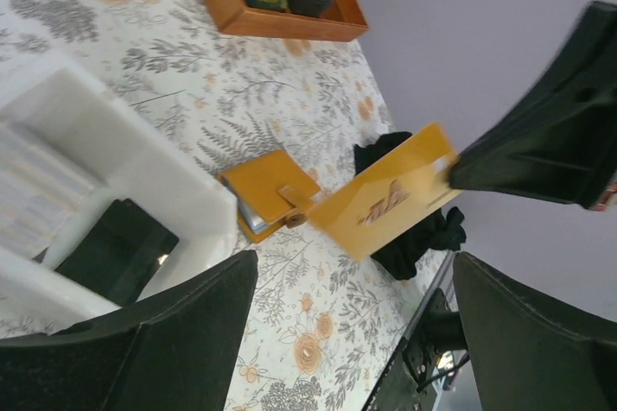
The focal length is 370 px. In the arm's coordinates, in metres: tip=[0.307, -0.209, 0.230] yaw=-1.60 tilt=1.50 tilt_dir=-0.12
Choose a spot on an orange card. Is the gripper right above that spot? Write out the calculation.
Orange card: at (400, 190)
Where the gripper would land: (114, 337)
Gap right in the picture ~ 0.040 m
Gap up in the picture ~ 0.055 m
Picture right, in the arm's axes = (cos(yaw), sin(yaw)) = (cos(-1.60), sin(-1.60)) = (-0.029, -1.000)
Picture up, in the arm's axes = (-sin(yaw), cos(yaw)) = (1.000, -0.029)
Move = gap right * picture right + gap up * picture up = 0.040 * (-0.029, -1.000) + 0.055 * (1.000, -0.029) = (0.054, -0.042) m
New position = tip + move = (0.307, -0.209) + (0.054, -0.042) = (0.361, -0.251) m
Length of the move = sqrt(0.054**2 + (-0.042)**2) = 0.068 m
Lined up (within 0.02 m)? 0.068 >= 0.02, so no
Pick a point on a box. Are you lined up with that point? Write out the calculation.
Box: at (240, 20)
Where the gripper would land: (114, 337)
Gap right in the picture ~ -0.005 m (measured parallel to the ground, though from here the point appears right of the landing spot)
Gap up in the picture ~ 0.346 m
Picture right, in the arm's axes = (cos(yaw), sin(yaw)) = (cos(-1.60), sin(-1.60)) = (-0.029, -1.000)
Picture up, in the arm's axes = (-sin(yaw), cos(yaw)) = (1.000, -0.029)
Move = gap right * picture right + gap up * picture up = -0.005 * (-0.029, -1.000) + 0.346 * (1.000, -0.029) = (0.346, -0.005) m
New position = tip + move = (0.307, -0.209) + (0.346, -0.005) = (0.653, -0.214) m
Length of the move = sqrt(0.346**2 + (-0.005)**2) = 0.346 m
Lined up (within 0.02 m)? 0.346 >= 0.02, so no
